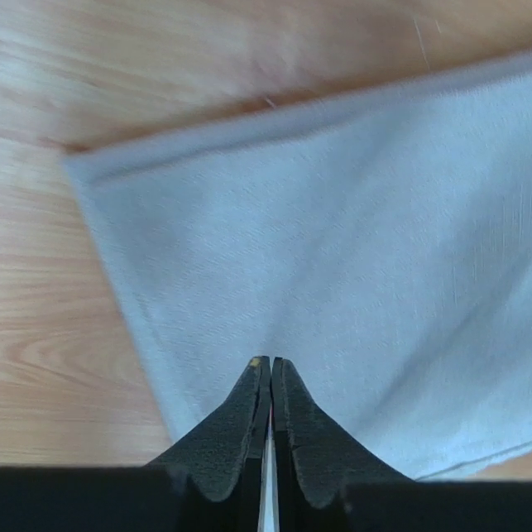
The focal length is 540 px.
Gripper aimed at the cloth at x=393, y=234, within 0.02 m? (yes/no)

no

